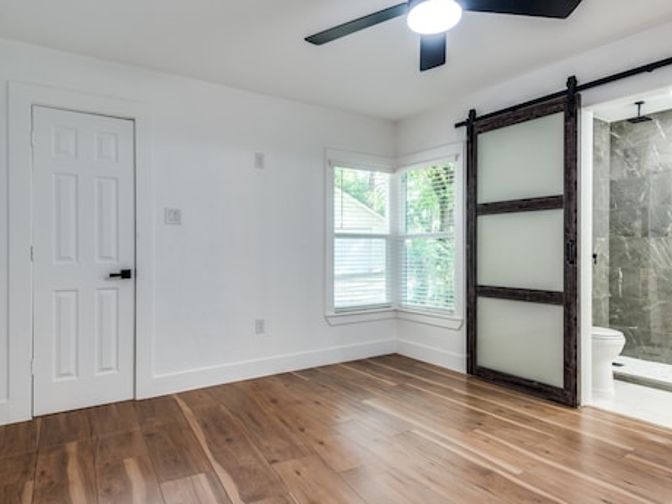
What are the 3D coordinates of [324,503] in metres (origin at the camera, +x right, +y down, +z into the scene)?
(-0.05, 1.09, 1.86)

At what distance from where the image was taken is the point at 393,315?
4581 mm

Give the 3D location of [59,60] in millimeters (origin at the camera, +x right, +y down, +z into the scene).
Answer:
(-1878, -1295, 2879)

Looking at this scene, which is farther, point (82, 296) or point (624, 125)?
point (624, 125)

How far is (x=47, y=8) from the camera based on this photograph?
2.36 meters

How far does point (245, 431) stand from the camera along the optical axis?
8.54 feet

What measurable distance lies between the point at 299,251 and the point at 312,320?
665 mm

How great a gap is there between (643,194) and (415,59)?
3.02 metres

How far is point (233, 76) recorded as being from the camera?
3.36 meters

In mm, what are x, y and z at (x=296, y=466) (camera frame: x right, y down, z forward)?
(-203, 1093, 2175)

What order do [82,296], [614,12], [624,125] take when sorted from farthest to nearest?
[624,125], [82,296], [614,12]

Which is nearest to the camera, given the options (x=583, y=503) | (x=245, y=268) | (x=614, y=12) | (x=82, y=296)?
(x=583, y=503)

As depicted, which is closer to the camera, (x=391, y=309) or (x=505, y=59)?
(x=505, y=59)

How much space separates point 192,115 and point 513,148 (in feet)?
8.47

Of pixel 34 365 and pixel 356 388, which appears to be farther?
pixel 356 388

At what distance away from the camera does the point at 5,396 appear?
2.71m

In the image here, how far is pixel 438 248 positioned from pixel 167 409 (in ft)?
9.03

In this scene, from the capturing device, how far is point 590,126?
10.1ft

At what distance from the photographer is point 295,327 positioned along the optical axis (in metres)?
3.93

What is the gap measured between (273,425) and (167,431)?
64 centimetres

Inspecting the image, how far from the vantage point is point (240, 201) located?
3.63 metres

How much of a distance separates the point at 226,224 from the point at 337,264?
120cm

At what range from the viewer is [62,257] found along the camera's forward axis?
9.50 ft
